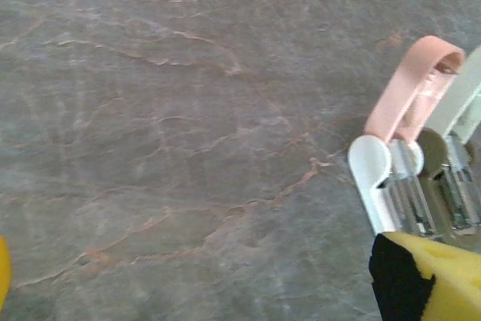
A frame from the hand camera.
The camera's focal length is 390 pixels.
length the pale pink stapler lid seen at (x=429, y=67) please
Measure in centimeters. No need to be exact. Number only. 5
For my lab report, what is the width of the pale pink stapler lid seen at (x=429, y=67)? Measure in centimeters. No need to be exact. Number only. 3
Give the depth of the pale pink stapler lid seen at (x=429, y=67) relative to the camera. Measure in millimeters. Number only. 177
